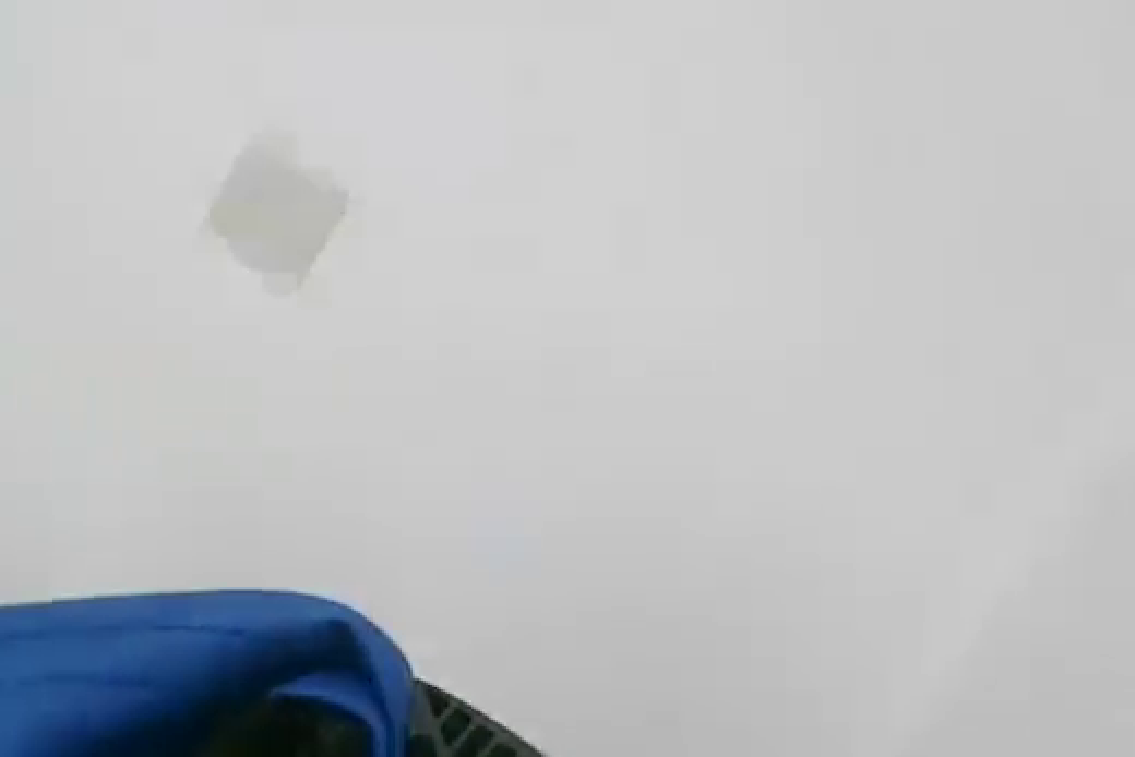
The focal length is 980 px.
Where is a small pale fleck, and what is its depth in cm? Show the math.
Pixel: (278, 210)
Opposite edges: (237, 257), (311, 170)
Apparent size = sqrt((311 - 237)^2 + (257 - 170)^2) = 114 px
Real size ≈ 6.0 cm
Depth = focal length * real size / apparent size = 980 * 6.0 / 114 = 51.6 cm
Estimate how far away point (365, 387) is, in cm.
55.6
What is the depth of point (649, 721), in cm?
65.4
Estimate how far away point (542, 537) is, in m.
0.60
